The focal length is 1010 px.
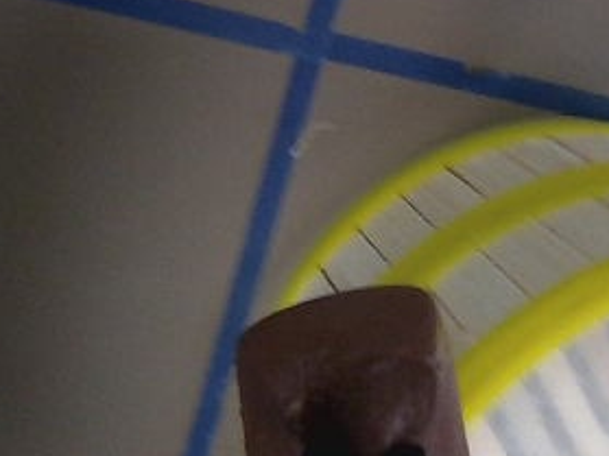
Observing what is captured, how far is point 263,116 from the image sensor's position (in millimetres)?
335

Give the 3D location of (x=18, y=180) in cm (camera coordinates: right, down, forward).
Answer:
(-9.3, -1.6, 32.6)

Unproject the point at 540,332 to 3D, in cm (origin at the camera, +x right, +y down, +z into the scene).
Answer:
(5.6, 2.5, 24.4)

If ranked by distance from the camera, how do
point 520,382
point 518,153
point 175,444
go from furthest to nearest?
point 175,444
point 518,153
point 520,382

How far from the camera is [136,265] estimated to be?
1.128 ft

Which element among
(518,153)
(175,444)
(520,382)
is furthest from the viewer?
(175,444)

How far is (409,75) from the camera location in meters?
0.34

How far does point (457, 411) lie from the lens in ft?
0.50

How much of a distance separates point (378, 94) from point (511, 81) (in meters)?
0.05

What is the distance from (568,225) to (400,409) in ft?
0.50

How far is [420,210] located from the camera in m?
0.33

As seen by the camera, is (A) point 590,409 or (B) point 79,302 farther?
(B) point 79,302

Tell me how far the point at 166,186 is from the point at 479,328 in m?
0.13

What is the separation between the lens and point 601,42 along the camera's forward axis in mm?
351

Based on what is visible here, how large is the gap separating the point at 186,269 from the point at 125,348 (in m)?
0.04

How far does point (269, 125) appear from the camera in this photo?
337 millimetres

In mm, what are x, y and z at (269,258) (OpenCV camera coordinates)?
(-12, 10, 353)

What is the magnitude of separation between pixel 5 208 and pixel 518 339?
6.81 inches

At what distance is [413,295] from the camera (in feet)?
0.52

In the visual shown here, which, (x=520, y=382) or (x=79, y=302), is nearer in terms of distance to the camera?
(x=520, y=382)

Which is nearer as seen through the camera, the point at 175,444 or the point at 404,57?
the point at 404,57

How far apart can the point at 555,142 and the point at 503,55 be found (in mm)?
36

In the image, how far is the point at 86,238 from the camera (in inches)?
13.28
